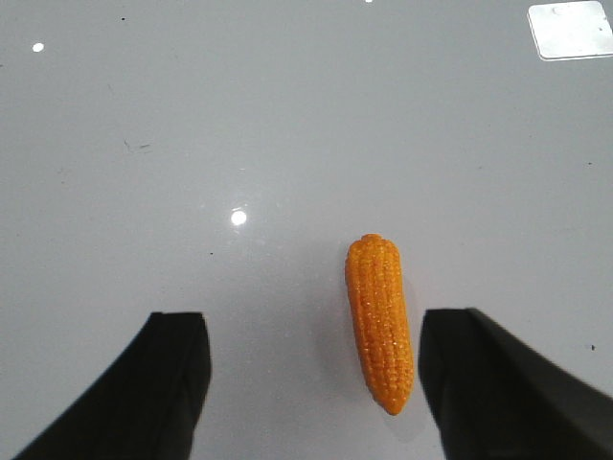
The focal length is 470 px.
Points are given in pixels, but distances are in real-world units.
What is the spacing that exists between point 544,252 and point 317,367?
0.219 meters

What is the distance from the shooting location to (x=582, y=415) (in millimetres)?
72

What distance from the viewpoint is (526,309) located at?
389 millimetres

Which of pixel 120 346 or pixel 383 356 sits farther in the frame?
pixel 120 346

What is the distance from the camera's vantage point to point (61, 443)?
0.238 ft

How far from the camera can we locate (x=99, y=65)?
23.34 inches

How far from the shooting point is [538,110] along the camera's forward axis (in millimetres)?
483

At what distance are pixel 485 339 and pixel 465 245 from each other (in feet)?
1.119

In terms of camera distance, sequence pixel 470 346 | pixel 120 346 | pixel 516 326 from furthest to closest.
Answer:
pixel 120 346
pixel 516 326
pixel 470 346

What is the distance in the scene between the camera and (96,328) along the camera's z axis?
16.66 inches

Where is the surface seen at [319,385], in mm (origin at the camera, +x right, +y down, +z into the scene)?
(13, 134, 380)

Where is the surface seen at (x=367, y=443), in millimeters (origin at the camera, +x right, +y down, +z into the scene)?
(48, 168, 356)

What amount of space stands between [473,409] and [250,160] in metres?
0.430

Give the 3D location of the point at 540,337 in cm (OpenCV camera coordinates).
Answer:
(18.8, 9.4, 37.7)

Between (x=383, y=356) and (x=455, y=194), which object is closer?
(x=383, y=356)

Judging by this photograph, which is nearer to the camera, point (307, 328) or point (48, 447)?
point (48, 447)

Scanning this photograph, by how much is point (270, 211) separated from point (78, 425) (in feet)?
1.275

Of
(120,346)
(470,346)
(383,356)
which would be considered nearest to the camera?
(470,346)

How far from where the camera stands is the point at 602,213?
0.422m

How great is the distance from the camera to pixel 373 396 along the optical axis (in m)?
0.354

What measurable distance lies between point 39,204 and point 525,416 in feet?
1.727

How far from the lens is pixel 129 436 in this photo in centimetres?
7.6

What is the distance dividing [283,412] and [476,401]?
0.315 meters
